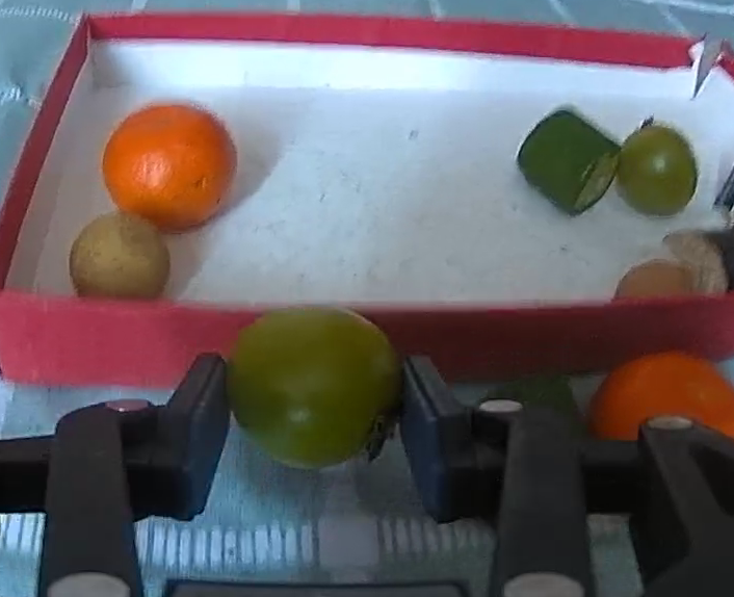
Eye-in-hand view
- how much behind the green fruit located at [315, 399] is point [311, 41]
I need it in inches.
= 7.4
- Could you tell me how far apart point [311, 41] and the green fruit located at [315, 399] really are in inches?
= 9.1
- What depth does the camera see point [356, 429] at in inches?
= 5.7
